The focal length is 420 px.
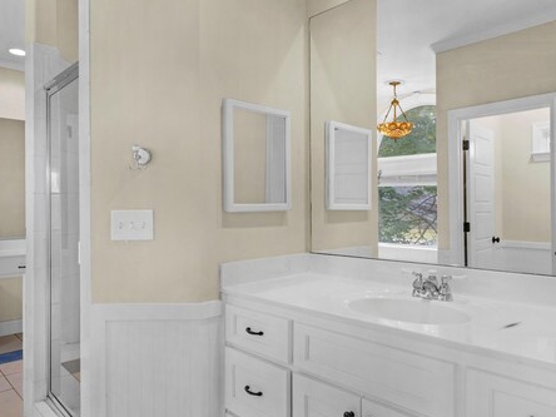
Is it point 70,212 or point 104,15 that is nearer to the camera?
point 104,15

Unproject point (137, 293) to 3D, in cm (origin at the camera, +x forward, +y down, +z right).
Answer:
(165, 34, -56)

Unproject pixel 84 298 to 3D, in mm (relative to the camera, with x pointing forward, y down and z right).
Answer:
(1696, 371, -797)

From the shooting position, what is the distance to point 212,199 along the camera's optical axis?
1679 mm

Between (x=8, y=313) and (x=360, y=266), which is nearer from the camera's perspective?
(x=360, y=266)

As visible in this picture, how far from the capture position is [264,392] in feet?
5.07

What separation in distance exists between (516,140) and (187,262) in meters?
1.29

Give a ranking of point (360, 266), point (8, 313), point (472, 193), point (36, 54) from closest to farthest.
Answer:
point (472, 193) → point (360, 266) → point (36, 54) → point (8, 313)

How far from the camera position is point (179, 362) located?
165 centimetres

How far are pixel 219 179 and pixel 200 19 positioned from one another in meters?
0.64

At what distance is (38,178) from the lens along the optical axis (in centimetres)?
227

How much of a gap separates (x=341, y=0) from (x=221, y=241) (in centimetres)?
128

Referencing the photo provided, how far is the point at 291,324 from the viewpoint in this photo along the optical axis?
4.84 ft

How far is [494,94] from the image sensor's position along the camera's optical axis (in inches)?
61.5

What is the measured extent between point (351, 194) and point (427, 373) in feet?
3.48

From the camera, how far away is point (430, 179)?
177 centimetres

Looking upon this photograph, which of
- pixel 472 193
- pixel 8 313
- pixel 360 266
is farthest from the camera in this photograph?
pixel 8 313

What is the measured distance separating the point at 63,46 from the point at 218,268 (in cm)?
177

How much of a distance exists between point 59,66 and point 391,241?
2099 millimetres

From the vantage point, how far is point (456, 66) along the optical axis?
167 centimetres

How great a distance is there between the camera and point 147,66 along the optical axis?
166 cm

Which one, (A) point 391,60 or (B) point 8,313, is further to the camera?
(B) point 8,313

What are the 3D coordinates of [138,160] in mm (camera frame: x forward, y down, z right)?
(1620, -186, -547)
